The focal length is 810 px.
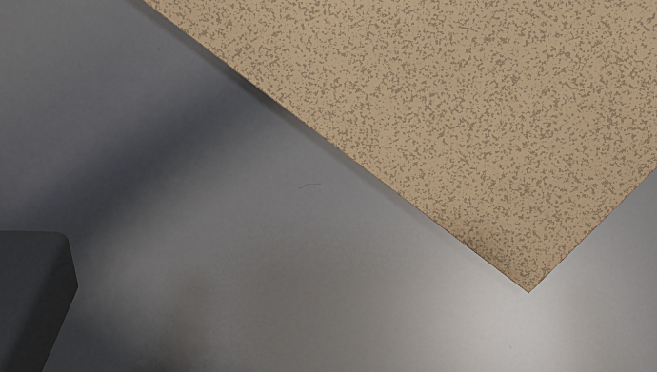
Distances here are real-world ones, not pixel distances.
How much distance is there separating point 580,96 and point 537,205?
54mm

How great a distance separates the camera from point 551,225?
37.0cm

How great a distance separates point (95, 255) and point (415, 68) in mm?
263

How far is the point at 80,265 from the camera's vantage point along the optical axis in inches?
20.31

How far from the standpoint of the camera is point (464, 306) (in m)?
0.492

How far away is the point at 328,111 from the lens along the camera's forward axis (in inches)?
14.34

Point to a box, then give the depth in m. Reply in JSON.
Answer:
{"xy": [473, 73], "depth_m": 0.350}

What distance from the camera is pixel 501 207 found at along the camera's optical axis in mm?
370

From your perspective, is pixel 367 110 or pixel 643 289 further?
pixel 643 289

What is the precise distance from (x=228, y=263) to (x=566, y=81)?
24.5 cm

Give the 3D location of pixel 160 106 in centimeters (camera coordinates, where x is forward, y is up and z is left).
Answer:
(47.0, 4.7, 9.8)

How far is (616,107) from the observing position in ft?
1.139

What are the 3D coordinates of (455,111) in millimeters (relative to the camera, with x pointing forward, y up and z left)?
(357, 33, -56)

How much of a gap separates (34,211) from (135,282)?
0.076 meters

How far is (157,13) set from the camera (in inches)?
17.71

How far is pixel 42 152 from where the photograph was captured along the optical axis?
49.0cm
